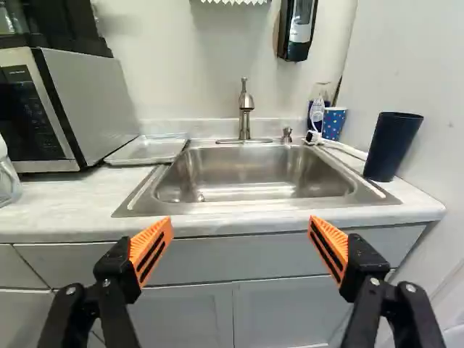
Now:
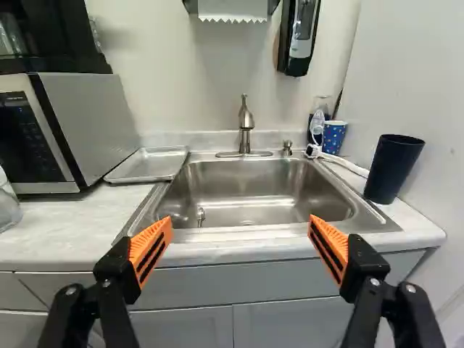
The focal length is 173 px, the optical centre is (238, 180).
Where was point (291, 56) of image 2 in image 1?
[290, 40]
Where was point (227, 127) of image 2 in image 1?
[226, 114]
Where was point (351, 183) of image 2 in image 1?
[351, 165]
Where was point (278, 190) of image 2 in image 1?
[278, 176]
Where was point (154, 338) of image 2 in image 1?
[153, 318]
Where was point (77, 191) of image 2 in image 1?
[77, 169]
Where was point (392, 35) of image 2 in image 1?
[390, 17]
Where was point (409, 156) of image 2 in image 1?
[408, 131]
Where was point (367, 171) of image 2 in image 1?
[365, 154]
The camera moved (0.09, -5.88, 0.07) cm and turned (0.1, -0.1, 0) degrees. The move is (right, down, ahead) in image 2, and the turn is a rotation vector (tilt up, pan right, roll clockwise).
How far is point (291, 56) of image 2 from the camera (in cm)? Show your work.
Match in image 1: (290, 40)
Lens distortion: small
Corrected for the turn = (290, 40) rotated by (-0.1, 0.1, 0) degrees = (290, 40)
Disparity in y = 40 - 56 = -16 px
Pixels from centre = 40 - 180 = -140 px
Depth = (focal length * move down - pixels from centre * move ahead) / disparity = (173 * (-5.88) - (-140) * 0.07) / (-16) = (-1017.24 - (-9.8)) / (-16) = -1007.44 / (-16) = 63.0 cm
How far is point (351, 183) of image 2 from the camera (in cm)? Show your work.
Match in image 1: (351, 165)
Lens distortion: small
Corrected for the turn = (351, 165) rotated by (-0.1, 0.1, 0) degrees = (351, 165)
Disparity in y = 165 - 183 = -18 px
Pixels from centre = 165 - 180 = -15 px
Depth = (focal length * move down - pixels from centre * move ahead) / disparity = (173 * (-5.88) - (-15) * 0.07) / (-18) = (-1017.24 - (-1.05)) / (-18) = -1016.19 / (-18) = 56.5 cm
